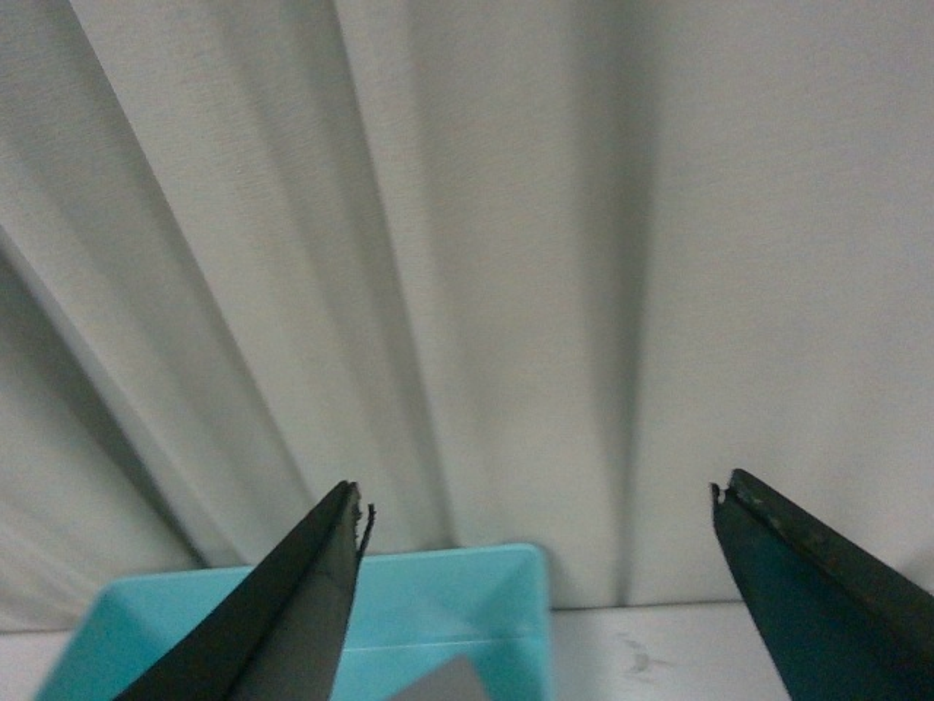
Question: how should the end effector move to reach the blue box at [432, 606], relative to itself
Answer: left by 0.033 metres, down by 0.289 metres, forward by 0.191 metres

